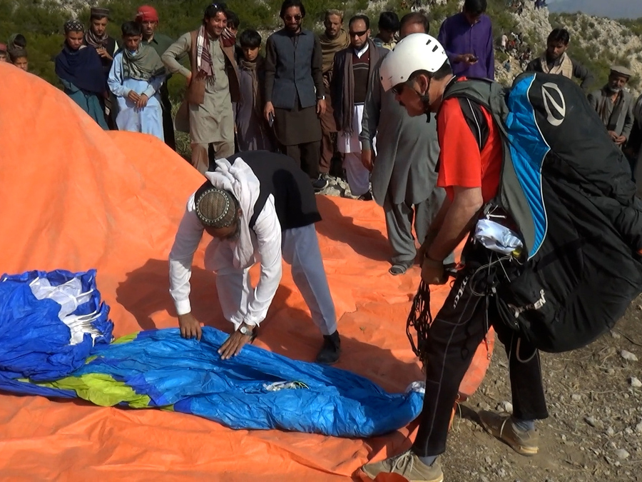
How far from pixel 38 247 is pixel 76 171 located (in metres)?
0.66

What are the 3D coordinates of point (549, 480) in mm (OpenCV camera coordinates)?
(940, 985, 2719)

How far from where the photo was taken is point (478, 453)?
284 cm

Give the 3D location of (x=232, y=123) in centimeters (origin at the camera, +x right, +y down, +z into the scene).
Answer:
(-76, -101, 557)

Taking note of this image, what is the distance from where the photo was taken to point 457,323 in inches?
93.1

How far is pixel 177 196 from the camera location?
15.4 feet

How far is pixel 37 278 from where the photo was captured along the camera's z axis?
10.8 ft

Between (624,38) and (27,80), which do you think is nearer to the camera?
(27,80)

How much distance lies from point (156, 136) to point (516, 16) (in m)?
17.5

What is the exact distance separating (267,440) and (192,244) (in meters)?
0.90

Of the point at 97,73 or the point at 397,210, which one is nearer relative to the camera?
the point at 397,210

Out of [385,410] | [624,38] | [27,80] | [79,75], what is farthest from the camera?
[624,38]

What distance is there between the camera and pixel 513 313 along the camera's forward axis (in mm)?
2318

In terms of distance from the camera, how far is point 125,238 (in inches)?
163

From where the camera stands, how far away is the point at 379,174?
14.3ft

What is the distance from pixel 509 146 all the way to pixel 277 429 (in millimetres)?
1521

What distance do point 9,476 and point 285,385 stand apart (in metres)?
1.18

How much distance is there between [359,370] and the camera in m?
3.32

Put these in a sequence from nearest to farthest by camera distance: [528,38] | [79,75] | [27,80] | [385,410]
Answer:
[385,410] < [27,80] < [79,75] < [528,38]

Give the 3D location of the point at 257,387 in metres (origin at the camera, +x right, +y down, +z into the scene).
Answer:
(-0.29, 0.67, 2.96)

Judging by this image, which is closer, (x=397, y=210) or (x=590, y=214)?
(x=590, y=214)

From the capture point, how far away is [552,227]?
2.23 metres

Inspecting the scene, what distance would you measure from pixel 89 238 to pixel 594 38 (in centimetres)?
2288
